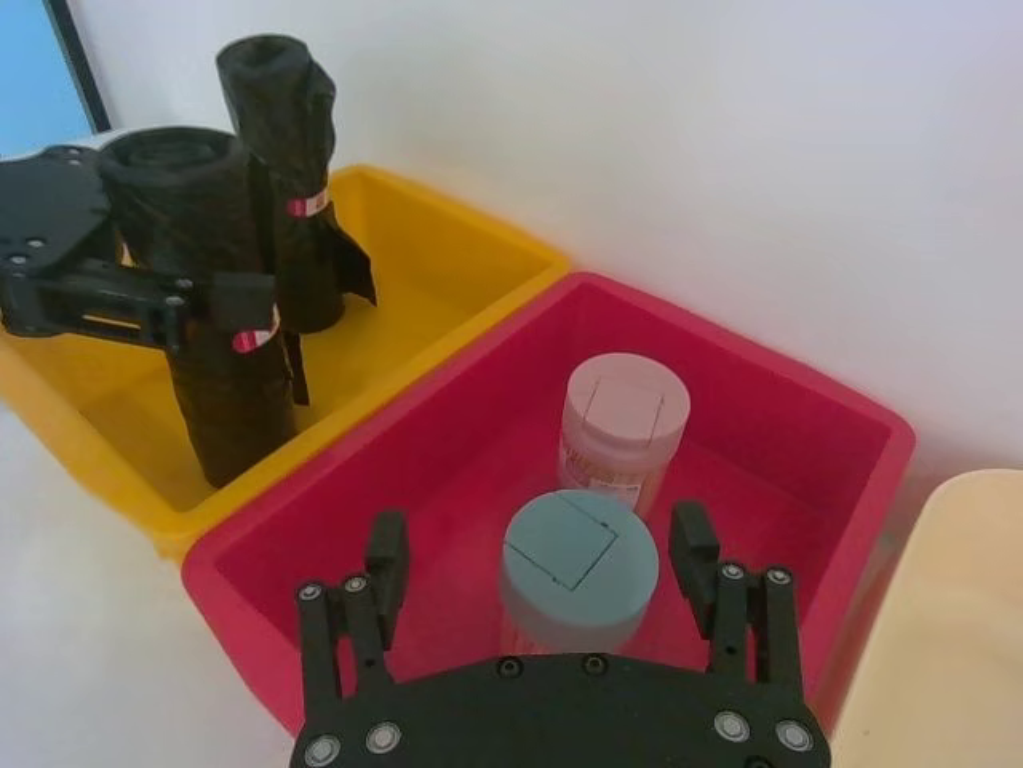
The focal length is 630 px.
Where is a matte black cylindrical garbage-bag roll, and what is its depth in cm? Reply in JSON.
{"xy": [278, 92], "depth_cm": 28.5}
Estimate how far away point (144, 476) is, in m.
0.30
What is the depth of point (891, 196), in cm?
24.3
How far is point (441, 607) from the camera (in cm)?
26.7
